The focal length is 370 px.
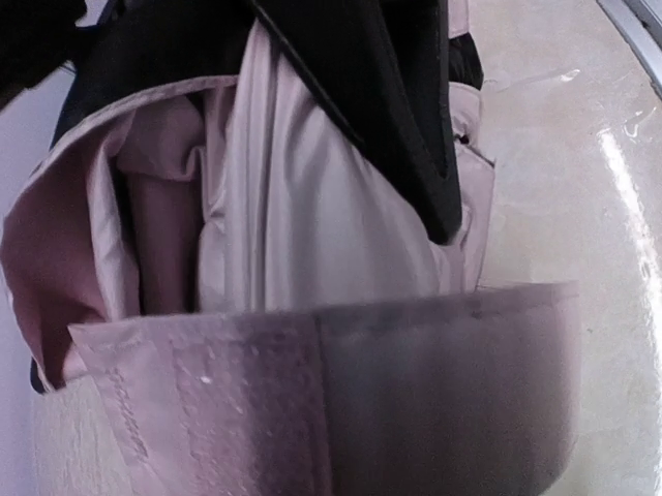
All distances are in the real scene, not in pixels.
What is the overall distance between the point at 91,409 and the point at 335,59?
31.8 centimetres

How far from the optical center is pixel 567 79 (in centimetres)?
9.9

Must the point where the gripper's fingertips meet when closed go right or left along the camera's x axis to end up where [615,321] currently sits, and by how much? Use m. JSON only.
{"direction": "right", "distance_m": 0.076}

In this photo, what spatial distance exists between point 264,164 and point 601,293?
0.303ft

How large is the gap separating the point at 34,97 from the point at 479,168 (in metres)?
0.80

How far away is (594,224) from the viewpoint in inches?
3.41

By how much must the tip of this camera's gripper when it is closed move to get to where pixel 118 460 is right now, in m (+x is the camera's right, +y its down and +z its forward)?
(-0.153, 0.100, 0.104)

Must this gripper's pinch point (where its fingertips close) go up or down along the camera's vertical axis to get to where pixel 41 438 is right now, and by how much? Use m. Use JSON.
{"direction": "down", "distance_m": 0.211}

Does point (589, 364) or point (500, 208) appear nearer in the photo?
point (589, 364)

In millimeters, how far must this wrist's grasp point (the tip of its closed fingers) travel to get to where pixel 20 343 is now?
615

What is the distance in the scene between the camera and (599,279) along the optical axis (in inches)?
3.25

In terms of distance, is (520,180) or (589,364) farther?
(520,180)

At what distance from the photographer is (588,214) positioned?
0.09m

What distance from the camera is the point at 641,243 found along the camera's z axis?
0.08 m

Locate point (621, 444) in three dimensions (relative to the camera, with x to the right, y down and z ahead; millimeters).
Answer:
(77, 52, 66)

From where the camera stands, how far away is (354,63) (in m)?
0.06

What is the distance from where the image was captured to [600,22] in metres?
0.09

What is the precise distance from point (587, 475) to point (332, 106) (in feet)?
0.37

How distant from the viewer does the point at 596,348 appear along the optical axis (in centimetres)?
7.8

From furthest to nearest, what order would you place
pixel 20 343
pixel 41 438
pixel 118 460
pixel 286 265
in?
pixel 20 343 > pixel 41 438 > pixel 118 460 > pixel 286 265

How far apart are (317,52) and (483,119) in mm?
78

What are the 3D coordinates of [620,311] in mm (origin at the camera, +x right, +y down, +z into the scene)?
(78, 17, 77)

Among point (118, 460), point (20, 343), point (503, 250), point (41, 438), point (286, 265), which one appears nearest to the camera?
point (286, 265)

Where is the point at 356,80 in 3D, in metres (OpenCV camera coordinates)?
(0.005, -0.032, 0.065)

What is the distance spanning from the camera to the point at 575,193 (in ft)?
0.30

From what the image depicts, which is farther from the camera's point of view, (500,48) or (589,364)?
(500,48)

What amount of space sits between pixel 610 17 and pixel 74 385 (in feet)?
1.49
